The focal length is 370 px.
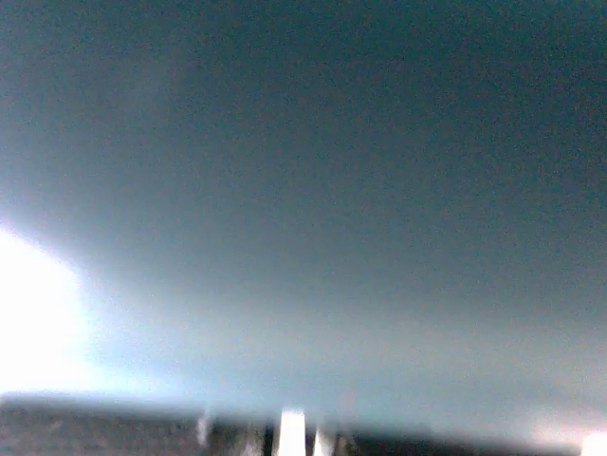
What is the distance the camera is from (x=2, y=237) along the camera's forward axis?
0.341 ft
